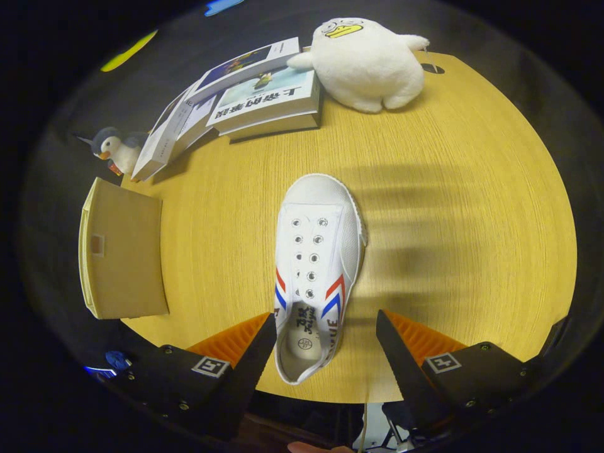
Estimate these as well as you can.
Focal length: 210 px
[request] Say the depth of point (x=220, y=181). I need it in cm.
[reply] Point (x=220, y=181) sits about 32.2 centimetres away.
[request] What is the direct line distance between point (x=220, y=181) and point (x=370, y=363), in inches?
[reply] They're about 14.7 inches apart.
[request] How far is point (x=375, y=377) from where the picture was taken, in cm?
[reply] About 17.6 centimetres from the camera.
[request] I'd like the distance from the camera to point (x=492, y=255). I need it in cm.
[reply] It's roughly 16.4 centimetres from the lens.
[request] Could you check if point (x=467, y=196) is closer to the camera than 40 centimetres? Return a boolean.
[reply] true
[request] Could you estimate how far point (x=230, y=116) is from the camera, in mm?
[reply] I'd say 245 millimetres.
